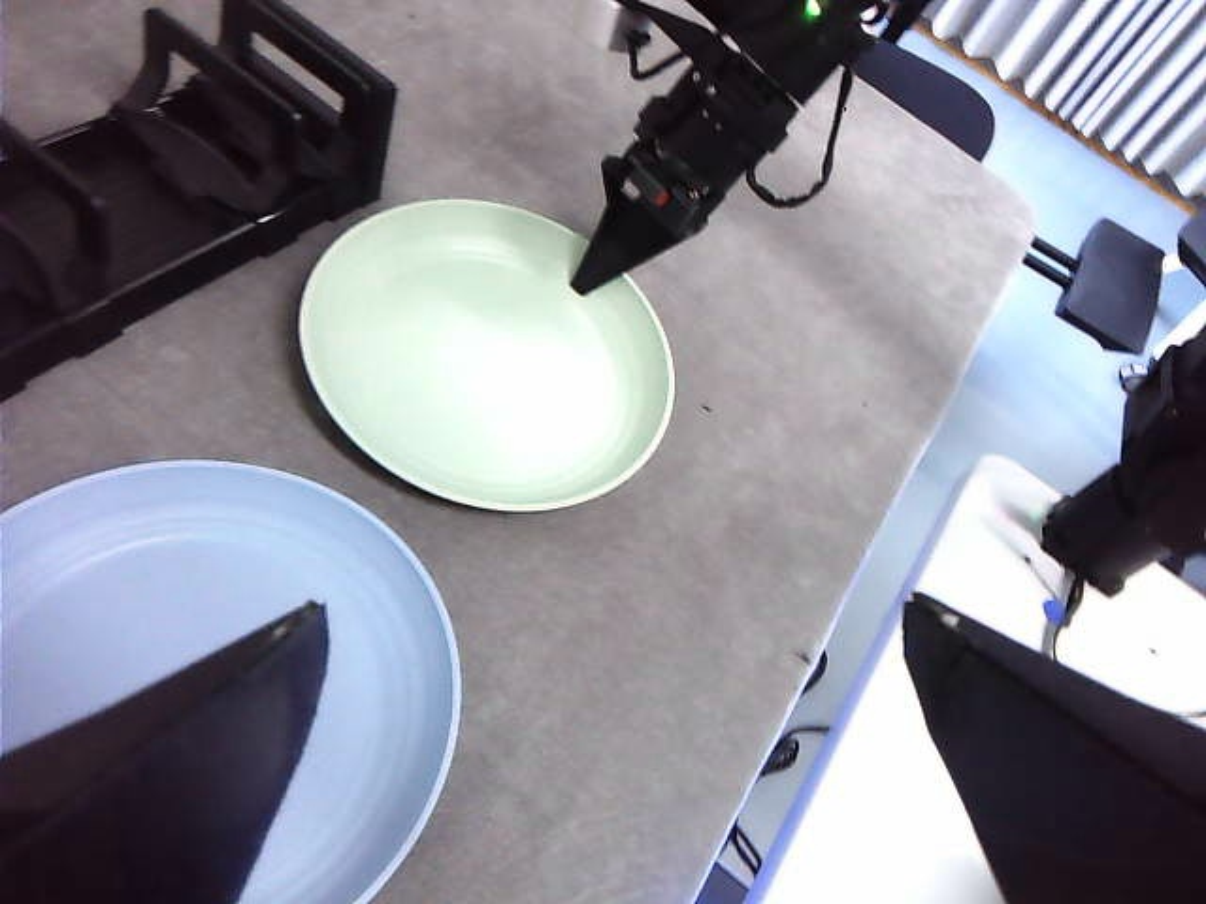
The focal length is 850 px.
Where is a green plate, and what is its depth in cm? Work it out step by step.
Pixel: (513, 394)
Endpoints: (303, 294), (668, 415)
Span in pixels = sqrt((668 - 303)^2 + (415 - 294)^2) = 385 px
Real span: about 20.2 cm
Depth = focal length * real span / span in pixels = 850 * 20.2 / 385 = 44.6 cm
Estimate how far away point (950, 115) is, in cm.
157.2
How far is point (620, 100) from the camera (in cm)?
68.4
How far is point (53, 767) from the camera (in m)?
0.083
